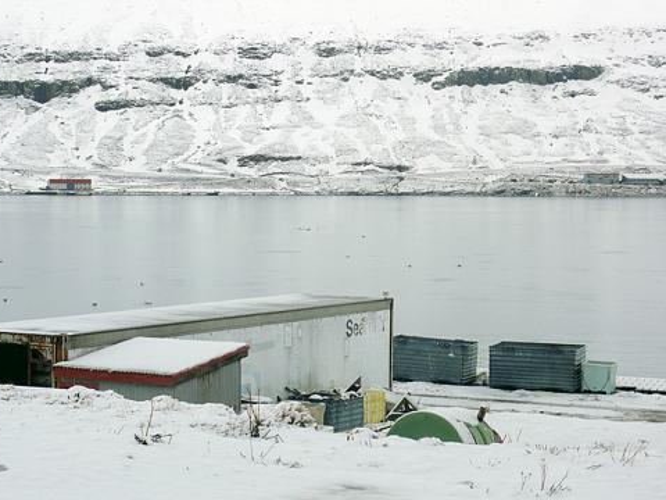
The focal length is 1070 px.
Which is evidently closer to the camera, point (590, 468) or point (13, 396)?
point (590, 468)

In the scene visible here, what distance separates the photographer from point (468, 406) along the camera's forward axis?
2872cm

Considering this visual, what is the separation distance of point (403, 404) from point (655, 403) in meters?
11.1

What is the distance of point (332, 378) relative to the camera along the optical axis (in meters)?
26.1

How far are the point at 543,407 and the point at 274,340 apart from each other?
8509mm

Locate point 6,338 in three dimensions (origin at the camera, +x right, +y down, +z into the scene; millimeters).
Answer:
(-5997, 1618, 19383)

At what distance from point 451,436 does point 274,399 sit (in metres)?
7.72

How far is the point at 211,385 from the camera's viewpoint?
18.3 meters

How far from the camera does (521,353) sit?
1280 inches

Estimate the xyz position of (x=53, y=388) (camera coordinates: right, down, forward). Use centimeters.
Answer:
(-462, 229, 1750)

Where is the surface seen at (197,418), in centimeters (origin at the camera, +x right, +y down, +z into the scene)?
(-189, 236, 1487)

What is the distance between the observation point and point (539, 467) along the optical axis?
525 inches

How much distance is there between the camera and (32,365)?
1942 centimetres

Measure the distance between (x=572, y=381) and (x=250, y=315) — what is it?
41.8ft

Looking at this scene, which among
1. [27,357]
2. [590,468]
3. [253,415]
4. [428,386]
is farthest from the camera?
[428,386]

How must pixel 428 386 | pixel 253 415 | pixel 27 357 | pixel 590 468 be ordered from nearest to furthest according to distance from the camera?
pixel 590 468, pixel 253 415, pixel 27 357, pixel 428 386

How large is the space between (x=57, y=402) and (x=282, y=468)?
4.73 meters

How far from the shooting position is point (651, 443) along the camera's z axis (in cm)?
1942

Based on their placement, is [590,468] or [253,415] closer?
[590,468]

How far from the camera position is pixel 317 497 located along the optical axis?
11.1 metres

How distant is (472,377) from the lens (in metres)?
33.8

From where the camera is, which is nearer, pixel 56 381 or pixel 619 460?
pixel 619 460

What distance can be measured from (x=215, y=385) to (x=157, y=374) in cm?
149
